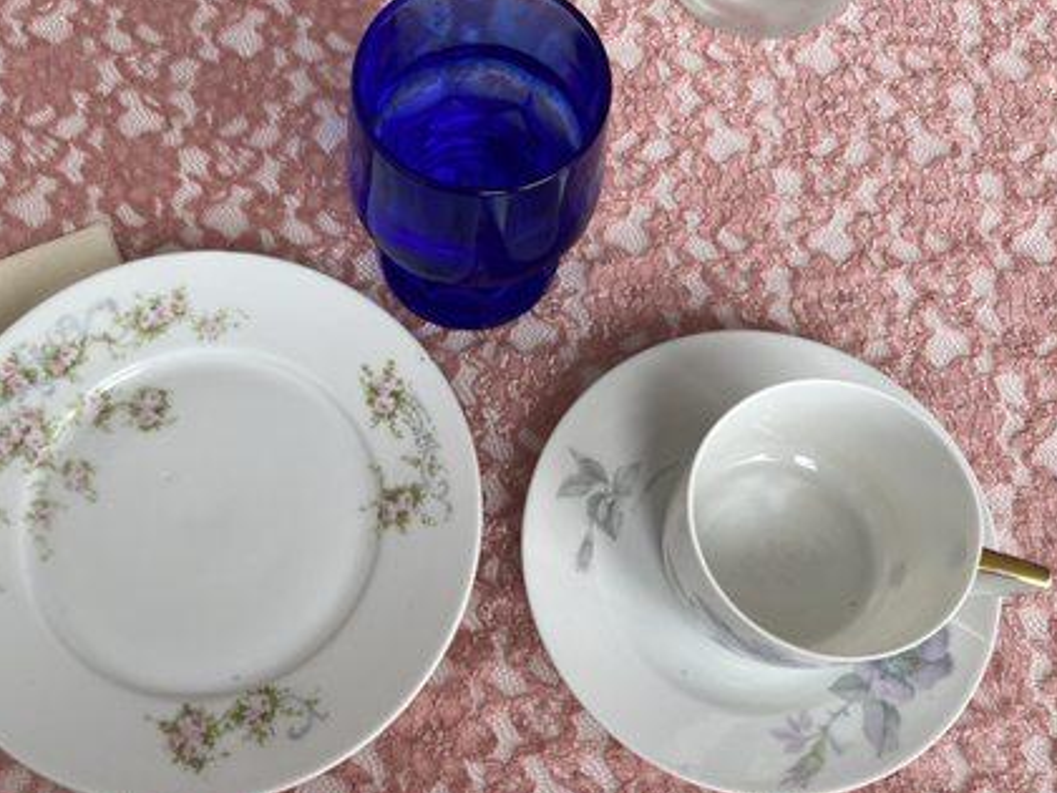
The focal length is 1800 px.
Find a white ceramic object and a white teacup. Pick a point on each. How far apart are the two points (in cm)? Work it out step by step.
White ceramic object: pixel (195, 529), depth ≈ 56.6 cm
White teacup: pixel (829, 527), depth ≈ 57.1 cm
Offset across the image ≈ 20.1 cm
Depth offset = 57.1 - 56.6 = 0.5 cm
Straight-line distance = √(offset across the image² + depth offset²) = √(20.1² + 0.5²) = 20.1 cm
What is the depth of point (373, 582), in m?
0.556
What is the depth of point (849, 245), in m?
0.617
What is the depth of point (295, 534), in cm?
56.6
